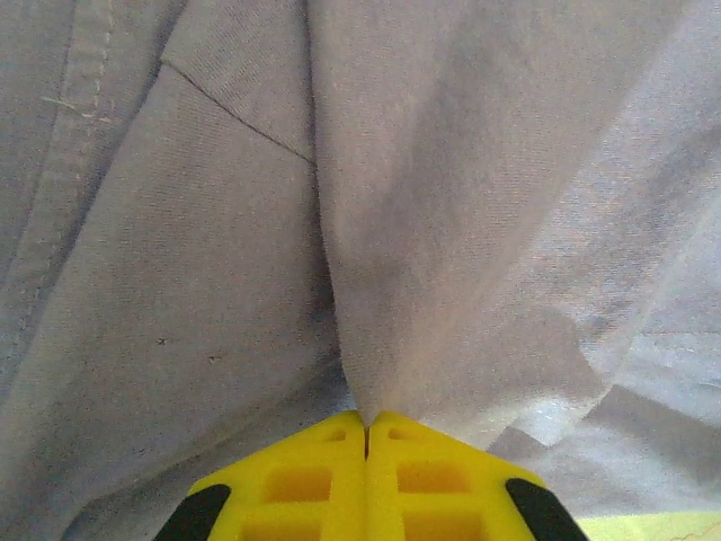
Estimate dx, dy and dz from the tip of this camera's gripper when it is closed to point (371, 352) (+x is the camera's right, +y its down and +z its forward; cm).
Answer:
(0.1, -1.6, 0.6)

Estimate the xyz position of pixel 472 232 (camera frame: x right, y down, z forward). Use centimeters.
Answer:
(2.8, -0.9, 11.0)

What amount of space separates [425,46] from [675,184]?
0.303 feet

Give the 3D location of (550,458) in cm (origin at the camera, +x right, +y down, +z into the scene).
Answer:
(6.5, 6.5, 15.1)

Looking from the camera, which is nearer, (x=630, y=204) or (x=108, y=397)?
(x=108, y=397)

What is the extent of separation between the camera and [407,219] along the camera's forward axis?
0.346 ft

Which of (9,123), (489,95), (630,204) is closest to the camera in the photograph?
(9,123)

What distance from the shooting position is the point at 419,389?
4.28 inches

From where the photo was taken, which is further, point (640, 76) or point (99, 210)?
point (640, 76)

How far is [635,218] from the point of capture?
134 mm

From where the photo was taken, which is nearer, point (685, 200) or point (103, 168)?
point (103, 168)

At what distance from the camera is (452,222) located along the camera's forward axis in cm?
10.8

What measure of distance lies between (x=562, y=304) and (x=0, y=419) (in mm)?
141

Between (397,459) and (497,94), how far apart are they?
88 millimetres

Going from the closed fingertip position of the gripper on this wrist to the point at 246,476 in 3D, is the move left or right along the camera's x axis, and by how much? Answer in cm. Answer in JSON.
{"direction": "left", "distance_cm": 1.9}

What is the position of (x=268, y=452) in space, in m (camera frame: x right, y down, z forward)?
(-0.015, 0.030, 0.074)

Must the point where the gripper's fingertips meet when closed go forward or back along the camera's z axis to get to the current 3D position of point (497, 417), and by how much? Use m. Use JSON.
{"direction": "forward", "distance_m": 0.032}

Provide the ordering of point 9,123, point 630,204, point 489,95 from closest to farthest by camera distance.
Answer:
point 9,123, point 489,95, point 630,204

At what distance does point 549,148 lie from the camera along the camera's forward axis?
0.389 feet

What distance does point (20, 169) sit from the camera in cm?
8.3

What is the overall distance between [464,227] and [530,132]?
0.031 meters

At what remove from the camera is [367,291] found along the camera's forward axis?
10.2 cm

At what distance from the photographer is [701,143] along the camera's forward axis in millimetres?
136

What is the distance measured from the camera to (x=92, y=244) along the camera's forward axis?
0.291ft

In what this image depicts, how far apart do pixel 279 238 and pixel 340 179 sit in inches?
0.77

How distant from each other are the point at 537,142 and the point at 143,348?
10.9cm

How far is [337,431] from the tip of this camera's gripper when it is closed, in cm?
1.4
